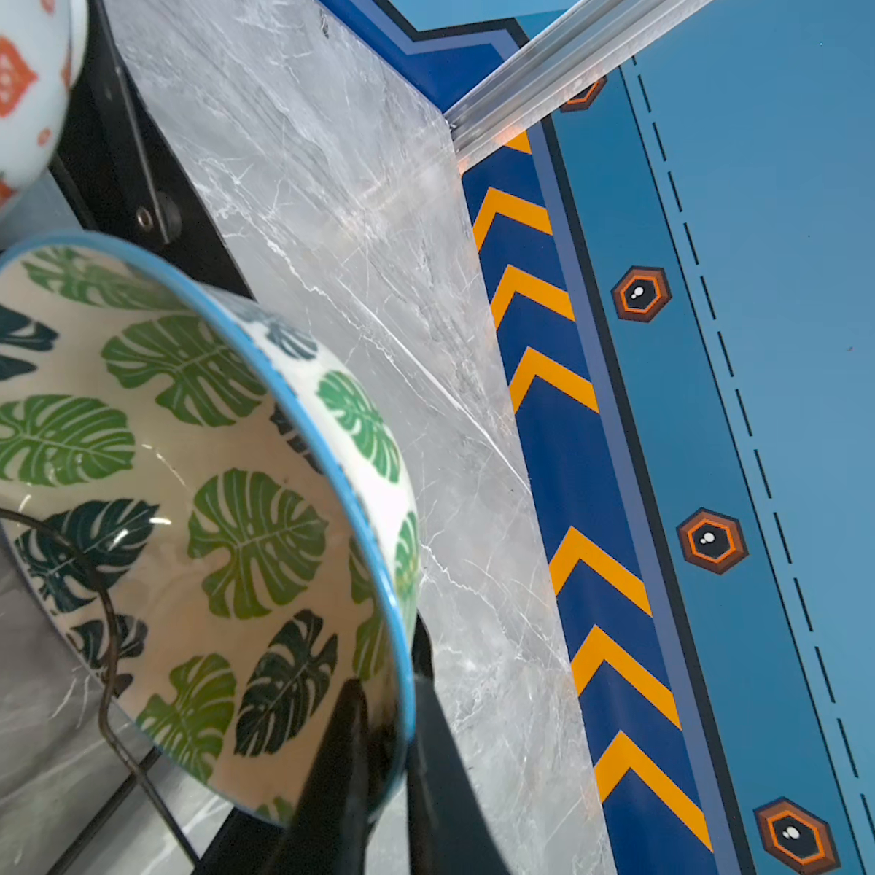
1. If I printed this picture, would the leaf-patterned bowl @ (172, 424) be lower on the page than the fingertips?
no
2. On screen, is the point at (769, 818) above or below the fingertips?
below
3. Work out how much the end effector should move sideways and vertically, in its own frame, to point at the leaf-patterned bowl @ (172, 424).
5.9 centimetres to the left and 3.0 centimetres up
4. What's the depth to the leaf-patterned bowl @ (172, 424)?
~13.1 centimetres
